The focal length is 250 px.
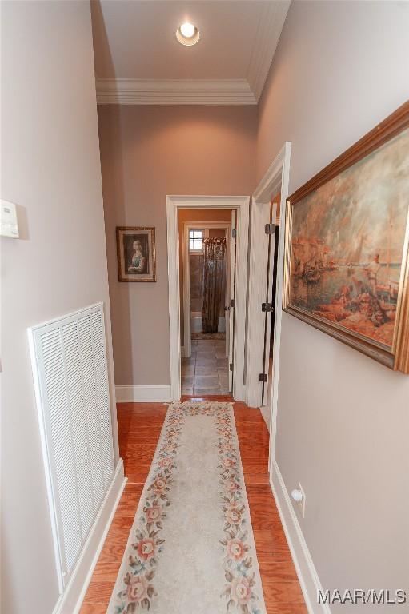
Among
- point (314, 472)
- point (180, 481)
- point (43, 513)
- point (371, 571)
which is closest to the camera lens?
point (371, 571)

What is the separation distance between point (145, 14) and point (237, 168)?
118 cm

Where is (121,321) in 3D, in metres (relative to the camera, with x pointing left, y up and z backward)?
(0.87, -0.15, -2.58)

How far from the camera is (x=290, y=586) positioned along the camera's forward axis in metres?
1.14

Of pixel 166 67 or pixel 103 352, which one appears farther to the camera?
pixel 166 67

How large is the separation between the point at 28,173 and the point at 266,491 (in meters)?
2.10

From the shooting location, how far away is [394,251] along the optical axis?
0.60m

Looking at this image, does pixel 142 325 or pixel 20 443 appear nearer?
pixel 20 443

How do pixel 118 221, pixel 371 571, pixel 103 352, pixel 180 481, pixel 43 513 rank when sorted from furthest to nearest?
1. pixel 118 221
2. pixel 180 481
3. pixel 103 352
4. pixel 43 513
5. pixel 371 571

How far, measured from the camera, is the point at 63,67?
41.1 inches

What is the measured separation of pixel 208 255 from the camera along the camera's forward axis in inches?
208

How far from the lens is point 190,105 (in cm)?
227

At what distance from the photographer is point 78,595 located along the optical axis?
1062mm

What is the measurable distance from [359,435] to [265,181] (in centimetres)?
174

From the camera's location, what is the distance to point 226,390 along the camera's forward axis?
2.99m

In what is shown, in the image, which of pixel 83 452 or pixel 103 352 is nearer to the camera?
pixel 83 452

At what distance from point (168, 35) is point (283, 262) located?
5.71 feet

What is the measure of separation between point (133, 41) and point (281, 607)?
3.31m

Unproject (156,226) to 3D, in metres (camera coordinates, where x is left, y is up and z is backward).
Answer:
(0.47, 0.79, -2.44)

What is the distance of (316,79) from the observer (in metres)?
1.05

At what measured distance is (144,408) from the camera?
2.58 meters

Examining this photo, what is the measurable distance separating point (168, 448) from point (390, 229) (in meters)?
2.06

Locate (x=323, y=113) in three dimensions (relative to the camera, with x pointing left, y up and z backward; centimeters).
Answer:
(-48, 77, -99)
